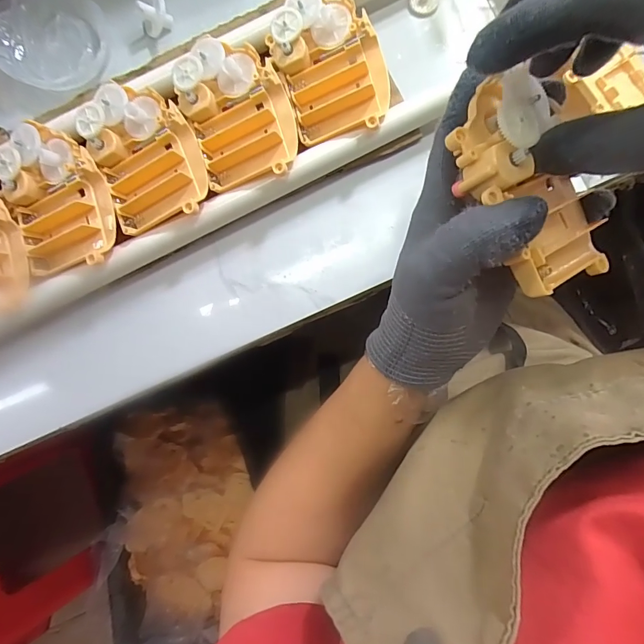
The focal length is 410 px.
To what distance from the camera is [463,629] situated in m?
0.15

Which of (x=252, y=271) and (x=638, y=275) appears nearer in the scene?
(x=252, y=271)

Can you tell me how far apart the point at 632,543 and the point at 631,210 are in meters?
0.52

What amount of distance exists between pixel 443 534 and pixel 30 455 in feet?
2.74

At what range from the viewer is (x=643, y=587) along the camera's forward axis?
142mm

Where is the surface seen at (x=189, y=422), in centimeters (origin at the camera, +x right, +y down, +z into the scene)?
(-29.7, 22.5, 91.2)

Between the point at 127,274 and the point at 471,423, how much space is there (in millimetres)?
247

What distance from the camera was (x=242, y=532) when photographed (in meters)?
0.28

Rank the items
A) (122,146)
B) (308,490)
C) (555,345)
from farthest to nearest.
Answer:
(555,345), (122,146), (308,490)

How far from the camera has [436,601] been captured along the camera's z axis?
0.16 m

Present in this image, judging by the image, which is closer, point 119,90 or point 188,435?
point 119,90

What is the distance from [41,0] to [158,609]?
1010mm

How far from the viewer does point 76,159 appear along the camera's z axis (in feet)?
0.89

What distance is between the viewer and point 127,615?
0.84 metres

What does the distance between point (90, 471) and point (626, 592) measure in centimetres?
101.4

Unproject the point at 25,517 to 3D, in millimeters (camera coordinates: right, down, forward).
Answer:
(-577, 379, 800)

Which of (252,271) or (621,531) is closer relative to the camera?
(621,531)

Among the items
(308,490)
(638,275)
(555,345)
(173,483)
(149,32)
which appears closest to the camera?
(308,490)

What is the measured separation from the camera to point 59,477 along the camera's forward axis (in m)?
0.84

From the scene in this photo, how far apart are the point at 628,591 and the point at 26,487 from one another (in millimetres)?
933

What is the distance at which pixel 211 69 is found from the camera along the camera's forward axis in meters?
0.27

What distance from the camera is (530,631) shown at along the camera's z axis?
5.58 inches

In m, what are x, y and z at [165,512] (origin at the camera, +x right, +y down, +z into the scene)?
(-0.333, 0.405, 0.869)
